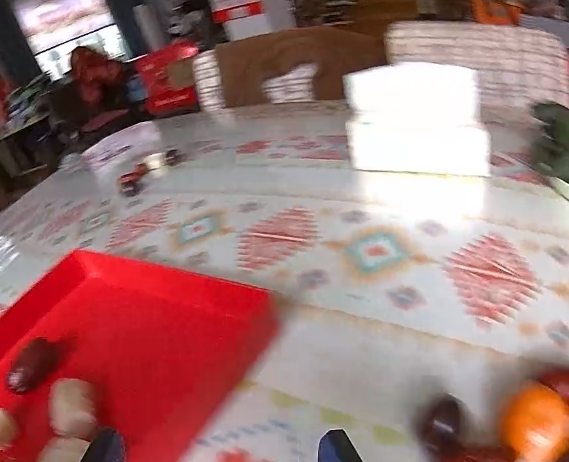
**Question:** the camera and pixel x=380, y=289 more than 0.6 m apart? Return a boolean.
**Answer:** False

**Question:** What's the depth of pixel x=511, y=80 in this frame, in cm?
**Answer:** The camera is 73.3 cm from pixel x=511, y=80.

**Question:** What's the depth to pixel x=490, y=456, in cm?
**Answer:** Somewhere near 13.7 cm.

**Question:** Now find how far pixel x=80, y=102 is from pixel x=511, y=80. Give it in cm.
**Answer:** Looks like 349.8 cm.

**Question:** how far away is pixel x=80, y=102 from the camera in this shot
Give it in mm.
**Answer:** It's roughly 3235 mm from the lens.

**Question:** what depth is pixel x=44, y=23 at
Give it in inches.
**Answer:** Somewhere near 180.4 in.

